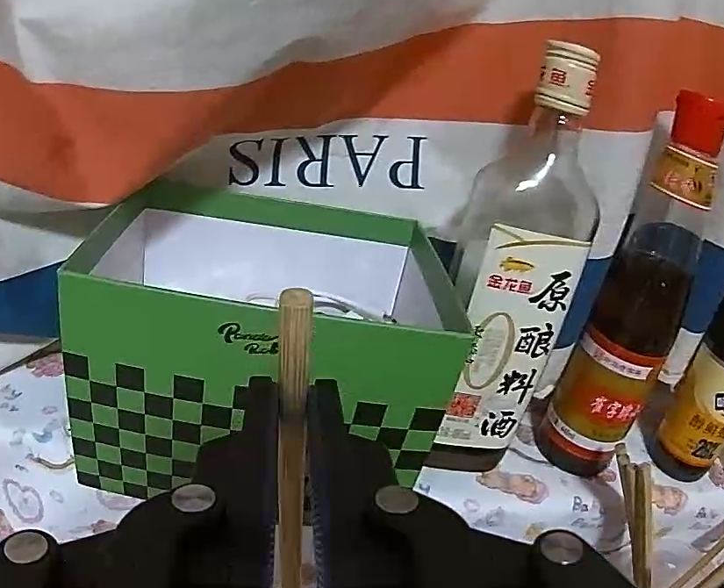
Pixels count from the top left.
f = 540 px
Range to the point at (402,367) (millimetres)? 221mm
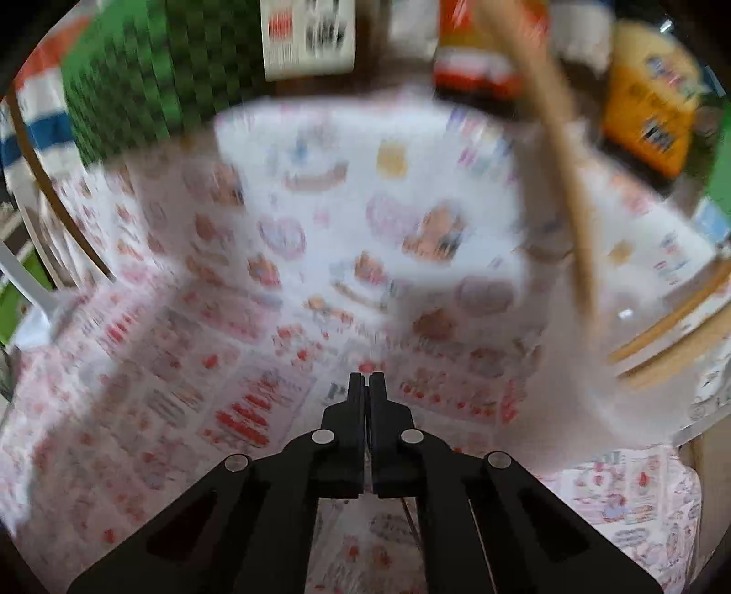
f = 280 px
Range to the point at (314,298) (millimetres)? 212mm
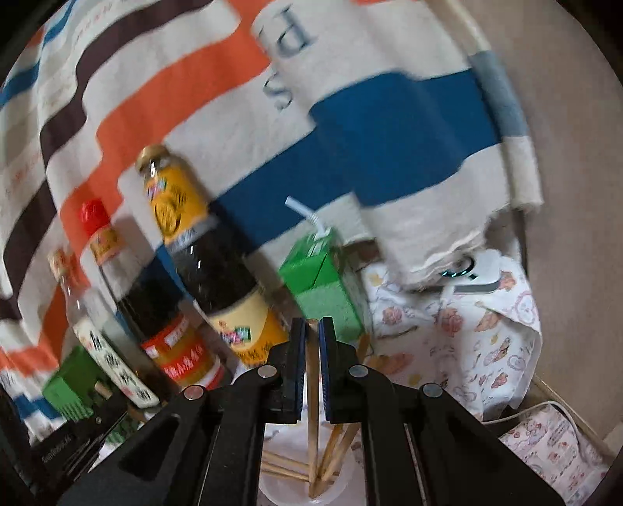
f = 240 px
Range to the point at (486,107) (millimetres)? 116mm
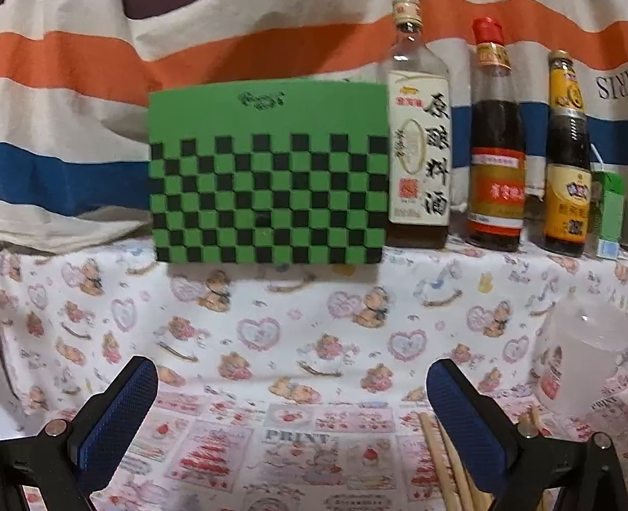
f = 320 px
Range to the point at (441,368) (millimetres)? 97mm
